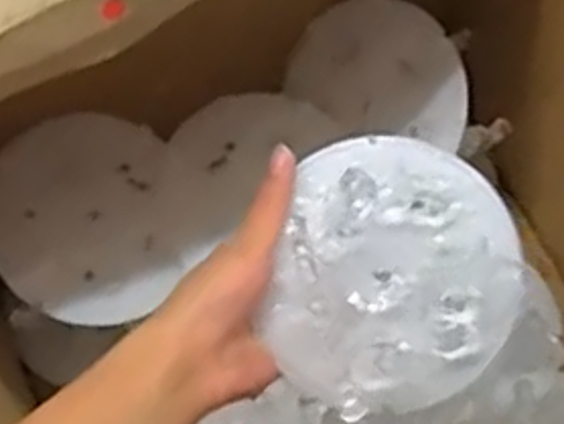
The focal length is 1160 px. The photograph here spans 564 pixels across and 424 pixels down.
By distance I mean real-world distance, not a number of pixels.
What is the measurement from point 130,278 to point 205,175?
0.078m

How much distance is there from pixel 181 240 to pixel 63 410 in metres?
0.223

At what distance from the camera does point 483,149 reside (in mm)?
753

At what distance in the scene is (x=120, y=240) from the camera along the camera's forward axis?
67.9 cm

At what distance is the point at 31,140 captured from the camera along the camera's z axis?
2.194 ft

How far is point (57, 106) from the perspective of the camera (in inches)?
26.64

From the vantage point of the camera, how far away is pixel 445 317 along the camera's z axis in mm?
554

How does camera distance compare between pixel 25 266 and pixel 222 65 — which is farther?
pixel 222 65

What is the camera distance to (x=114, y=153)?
692 mm

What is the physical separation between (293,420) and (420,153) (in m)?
0.264

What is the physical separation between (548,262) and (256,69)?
25.0 centimetres

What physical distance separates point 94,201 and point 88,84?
70 millimetres

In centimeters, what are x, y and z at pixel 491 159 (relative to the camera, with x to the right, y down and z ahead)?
(14.0, -3.5, 79.0)

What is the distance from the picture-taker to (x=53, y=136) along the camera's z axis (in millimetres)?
677

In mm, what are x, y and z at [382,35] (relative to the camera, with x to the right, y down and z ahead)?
(61, -108, 716)

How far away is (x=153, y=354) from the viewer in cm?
51.0

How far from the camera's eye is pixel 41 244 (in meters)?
0.661

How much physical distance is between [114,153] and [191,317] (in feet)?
0.649

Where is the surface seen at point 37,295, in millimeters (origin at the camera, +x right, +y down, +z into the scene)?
(-141, 48, 661)
